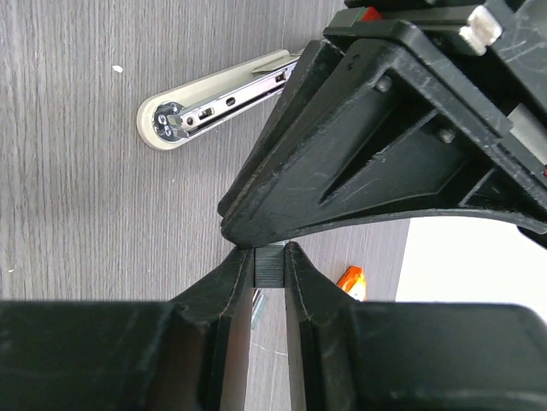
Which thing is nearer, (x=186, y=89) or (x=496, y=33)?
(x=496, y=33)

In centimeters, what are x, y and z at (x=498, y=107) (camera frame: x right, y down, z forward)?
(7.0, -3.1, 10.4)

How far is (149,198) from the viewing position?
9.38 inches

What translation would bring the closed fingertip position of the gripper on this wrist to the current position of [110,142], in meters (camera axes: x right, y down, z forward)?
(-0.102, -0.058, 0.063)

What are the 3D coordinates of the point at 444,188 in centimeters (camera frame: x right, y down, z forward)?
(6.2, -0.6, 12.2)

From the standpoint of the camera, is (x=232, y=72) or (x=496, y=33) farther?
(x=232, y=72)

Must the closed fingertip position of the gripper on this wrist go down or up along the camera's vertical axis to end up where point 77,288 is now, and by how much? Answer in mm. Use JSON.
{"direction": "down", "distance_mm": 36}

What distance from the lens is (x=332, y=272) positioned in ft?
1.44

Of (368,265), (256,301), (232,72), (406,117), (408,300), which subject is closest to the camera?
(406,117)

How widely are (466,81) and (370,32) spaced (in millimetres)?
29

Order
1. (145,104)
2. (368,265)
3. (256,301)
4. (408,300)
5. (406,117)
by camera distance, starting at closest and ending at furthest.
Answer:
(406,117), (145,104), (256,301), (368,265), (408,300)

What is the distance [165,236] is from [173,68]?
0.12m

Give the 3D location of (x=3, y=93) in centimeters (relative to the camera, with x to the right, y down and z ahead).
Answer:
(-14.0, -5.7, 17.1)

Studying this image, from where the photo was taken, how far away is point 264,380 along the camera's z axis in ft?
1.25

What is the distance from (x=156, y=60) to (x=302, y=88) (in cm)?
14.4

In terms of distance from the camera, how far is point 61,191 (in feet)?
0.65

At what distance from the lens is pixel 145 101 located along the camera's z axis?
0.726ft

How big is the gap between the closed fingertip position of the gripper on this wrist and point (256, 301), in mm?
209

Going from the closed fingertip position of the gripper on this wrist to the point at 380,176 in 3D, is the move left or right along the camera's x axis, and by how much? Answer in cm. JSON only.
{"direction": "right", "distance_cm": 4.0}

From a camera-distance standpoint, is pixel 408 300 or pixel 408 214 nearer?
pixel 408 214

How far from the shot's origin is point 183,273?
272 mm

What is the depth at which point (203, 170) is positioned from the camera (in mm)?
267

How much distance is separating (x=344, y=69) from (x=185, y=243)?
0.682 feet

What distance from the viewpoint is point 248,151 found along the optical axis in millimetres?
295

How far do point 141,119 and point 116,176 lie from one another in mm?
41

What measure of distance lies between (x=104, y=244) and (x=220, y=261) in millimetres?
103

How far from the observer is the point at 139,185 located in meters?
0.23
